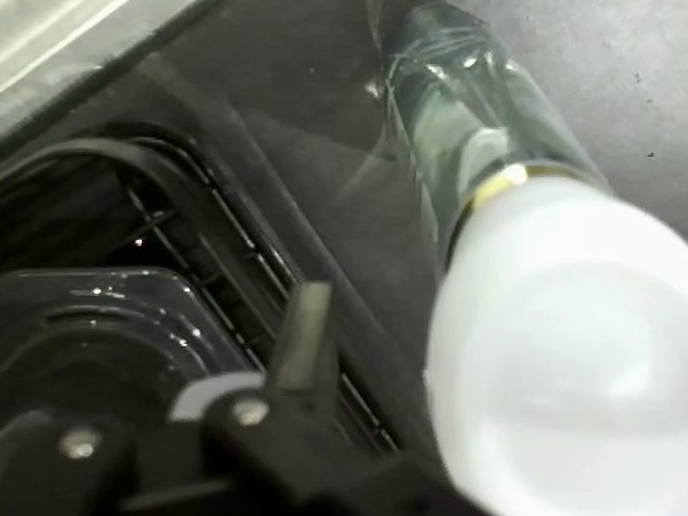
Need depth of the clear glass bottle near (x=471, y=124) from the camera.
about 191 mm
